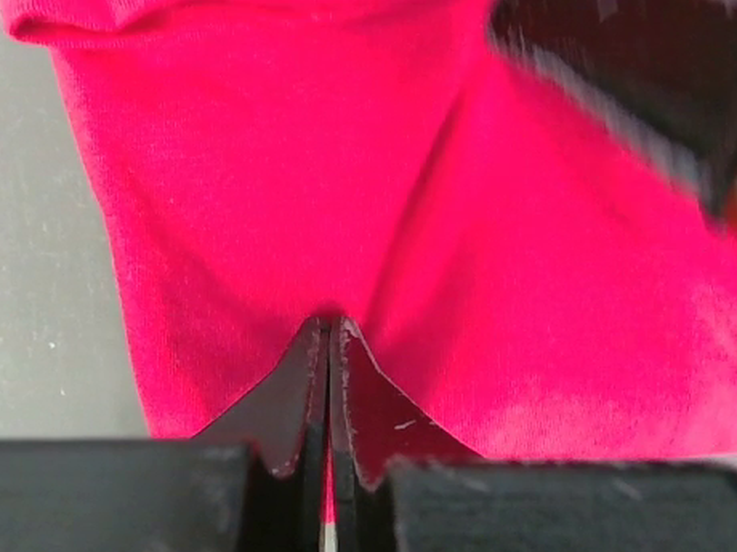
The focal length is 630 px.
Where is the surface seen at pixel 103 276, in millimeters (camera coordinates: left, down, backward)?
(63, 0, -144)

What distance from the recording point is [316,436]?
8.1 centimetres

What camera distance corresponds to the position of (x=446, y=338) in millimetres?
146

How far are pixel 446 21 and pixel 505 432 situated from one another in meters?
0.094

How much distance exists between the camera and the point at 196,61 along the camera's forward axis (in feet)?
0.417

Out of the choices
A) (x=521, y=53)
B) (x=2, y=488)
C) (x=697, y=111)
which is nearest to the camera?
(x=2, y=488)

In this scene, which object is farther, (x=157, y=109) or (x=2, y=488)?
(x=157, y=109)

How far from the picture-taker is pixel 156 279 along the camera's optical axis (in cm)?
13.4

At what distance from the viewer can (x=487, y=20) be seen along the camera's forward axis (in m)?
0.131

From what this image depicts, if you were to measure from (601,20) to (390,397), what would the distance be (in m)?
0.072

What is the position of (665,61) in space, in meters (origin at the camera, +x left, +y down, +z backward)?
(-0.043, -0.031, -0.092)

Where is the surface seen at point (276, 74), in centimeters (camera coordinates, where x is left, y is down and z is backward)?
(2.0, -4.3, -13.0)

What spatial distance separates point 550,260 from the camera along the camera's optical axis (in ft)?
0.477

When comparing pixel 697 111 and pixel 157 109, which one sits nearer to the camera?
pixel 697 111

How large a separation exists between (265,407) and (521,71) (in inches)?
3.53

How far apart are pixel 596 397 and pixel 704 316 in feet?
0.103

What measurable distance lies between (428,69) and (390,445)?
86 millimetres

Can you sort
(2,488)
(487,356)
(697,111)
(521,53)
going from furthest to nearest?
(487,356) > (521,53) > (697,111) > (2,488)

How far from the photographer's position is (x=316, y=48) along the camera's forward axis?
13.0cm

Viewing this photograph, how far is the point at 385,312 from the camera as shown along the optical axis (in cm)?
14.4

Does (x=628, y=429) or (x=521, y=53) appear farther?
(x=628, y=429)

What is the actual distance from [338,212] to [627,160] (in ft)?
0.210

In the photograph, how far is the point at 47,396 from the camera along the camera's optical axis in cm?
14.7
